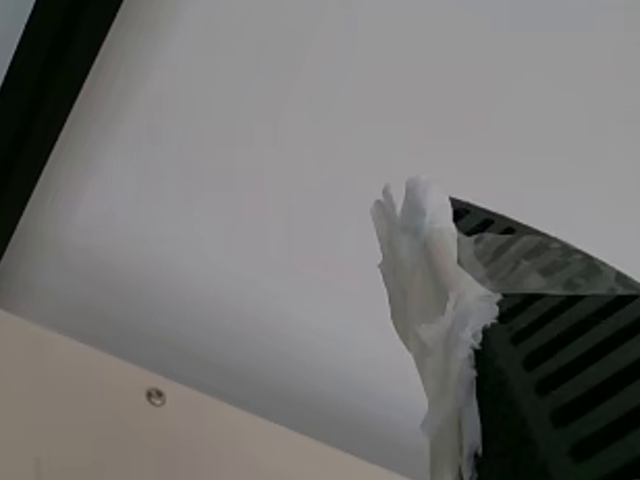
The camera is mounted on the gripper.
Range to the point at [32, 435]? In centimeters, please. 47.1 centimeters
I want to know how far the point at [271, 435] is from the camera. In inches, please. 22.7 inches
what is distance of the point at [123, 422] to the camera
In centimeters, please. 51.4 centimeters
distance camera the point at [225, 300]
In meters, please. 0.589 meters
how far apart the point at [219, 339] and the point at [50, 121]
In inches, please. 9.0 inches
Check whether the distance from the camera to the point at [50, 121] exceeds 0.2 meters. yep
